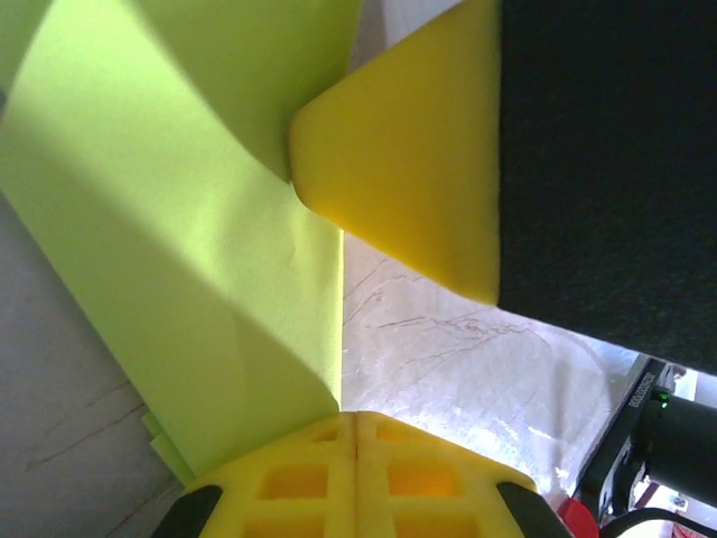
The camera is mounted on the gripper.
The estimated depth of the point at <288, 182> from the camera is 73 millimetres.
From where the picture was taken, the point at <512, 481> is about 64 millimetres away.
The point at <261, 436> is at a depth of 77 millimetres.
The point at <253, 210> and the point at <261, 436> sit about 40 millimetres from each other.
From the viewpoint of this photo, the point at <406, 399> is 113 millimetres away.
